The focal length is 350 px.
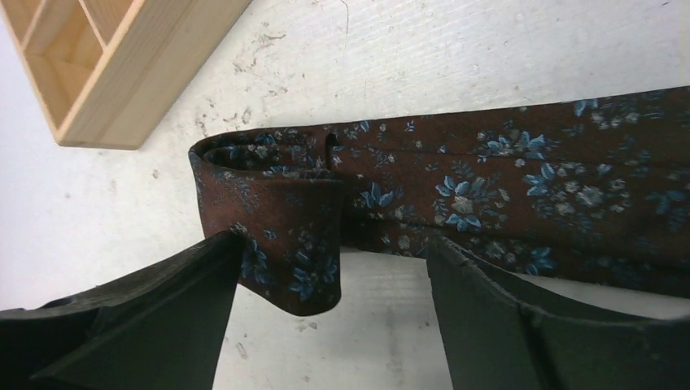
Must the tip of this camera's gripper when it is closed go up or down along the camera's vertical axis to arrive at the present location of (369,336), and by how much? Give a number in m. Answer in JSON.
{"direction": "down", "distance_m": 0.056}

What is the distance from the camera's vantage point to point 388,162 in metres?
0.164

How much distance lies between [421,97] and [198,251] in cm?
11.8

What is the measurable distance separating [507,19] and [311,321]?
0.181 meters

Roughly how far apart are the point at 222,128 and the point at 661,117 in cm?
21.9

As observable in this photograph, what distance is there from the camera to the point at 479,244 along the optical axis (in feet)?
0.501

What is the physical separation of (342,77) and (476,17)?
0.069m

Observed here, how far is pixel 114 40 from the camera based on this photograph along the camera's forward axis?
19.0 cm

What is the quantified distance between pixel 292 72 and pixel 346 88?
0.037 meters

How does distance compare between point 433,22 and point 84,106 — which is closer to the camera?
point 433,22

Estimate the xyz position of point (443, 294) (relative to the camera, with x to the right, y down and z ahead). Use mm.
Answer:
(35, 33, 123)

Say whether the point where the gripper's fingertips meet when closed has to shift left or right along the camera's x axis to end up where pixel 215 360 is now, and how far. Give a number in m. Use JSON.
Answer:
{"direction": "left", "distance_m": 0.040}

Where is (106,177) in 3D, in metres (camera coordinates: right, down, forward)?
(-0.202, -0.019, 0.298)

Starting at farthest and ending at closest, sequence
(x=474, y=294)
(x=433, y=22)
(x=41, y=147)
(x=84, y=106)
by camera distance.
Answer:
(x=41, y=147) > (x=84, y=106) > (x=433, y=22) > (x=474, y=294)

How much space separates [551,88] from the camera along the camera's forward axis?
14.1cm

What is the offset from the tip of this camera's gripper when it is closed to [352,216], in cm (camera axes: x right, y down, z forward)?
(1.0, -0.8, 2.6)

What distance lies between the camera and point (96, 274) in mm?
317

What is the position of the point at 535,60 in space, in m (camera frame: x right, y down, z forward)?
(0.079, -0.057, 0.143)

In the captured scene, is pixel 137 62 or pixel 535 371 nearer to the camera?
pixel 535 371

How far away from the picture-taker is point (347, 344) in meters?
0.194

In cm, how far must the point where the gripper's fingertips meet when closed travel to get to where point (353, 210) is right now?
2.9

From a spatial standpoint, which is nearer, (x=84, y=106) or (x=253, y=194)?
(x=253, y=194)

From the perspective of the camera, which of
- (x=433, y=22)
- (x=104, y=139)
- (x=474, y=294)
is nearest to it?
(x=474, y=294)

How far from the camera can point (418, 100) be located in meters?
0.167

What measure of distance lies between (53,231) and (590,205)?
1.461ft

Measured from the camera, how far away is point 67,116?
21.8cm

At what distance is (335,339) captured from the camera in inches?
7.78
